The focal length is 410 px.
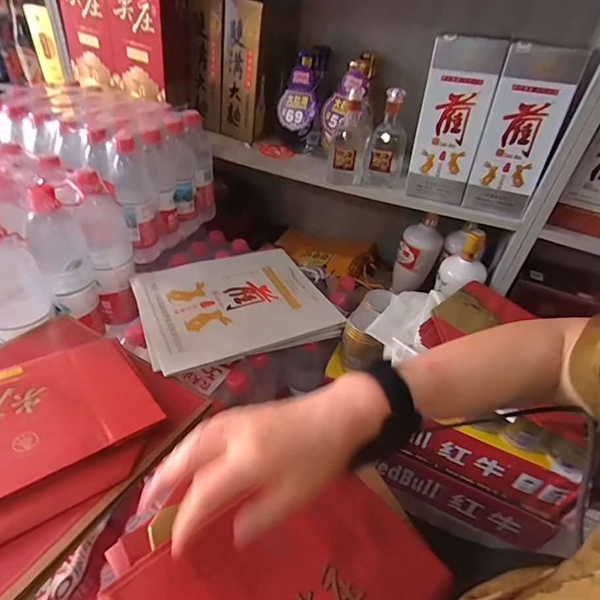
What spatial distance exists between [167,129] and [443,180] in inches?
19.72

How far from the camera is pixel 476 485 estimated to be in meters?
0.630

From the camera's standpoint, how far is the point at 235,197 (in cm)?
117.3

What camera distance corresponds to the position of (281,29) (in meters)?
0.898

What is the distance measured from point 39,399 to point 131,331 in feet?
0.591

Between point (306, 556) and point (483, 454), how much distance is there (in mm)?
349

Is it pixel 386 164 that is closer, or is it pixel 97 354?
pixel 97 354

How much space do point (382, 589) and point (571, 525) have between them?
15.88 inches

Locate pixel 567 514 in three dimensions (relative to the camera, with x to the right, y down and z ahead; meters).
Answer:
(0.386, 0.309, 0.589)

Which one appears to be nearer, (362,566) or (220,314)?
(362,566)

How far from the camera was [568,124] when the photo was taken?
0.586m

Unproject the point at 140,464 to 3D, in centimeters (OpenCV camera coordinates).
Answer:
(-17.0, 17.5, 43.5)

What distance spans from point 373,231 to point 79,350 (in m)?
0.806

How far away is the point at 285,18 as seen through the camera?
0.873 meters

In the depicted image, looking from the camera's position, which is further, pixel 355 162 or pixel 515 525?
pixel 355 162

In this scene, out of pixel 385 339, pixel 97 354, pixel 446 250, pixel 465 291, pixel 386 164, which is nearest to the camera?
pixel 97 354

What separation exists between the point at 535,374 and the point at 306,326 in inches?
13.94

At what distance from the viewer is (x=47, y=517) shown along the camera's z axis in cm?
38.2

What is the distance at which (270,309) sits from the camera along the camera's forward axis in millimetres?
672

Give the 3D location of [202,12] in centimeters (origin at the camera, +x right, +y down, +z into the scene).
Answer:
(-18.8, -55.4, 78.6)

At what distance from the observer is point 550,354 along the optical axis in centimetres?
34.5

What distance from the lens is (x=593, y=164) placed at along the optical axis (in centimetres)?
61.6

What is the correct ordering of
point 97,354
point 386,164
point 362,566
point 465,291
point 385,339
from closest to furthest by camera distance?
1. point 362,566
2. point 97,354
3. point 385,339
4. point 465,291
5. point 386,164
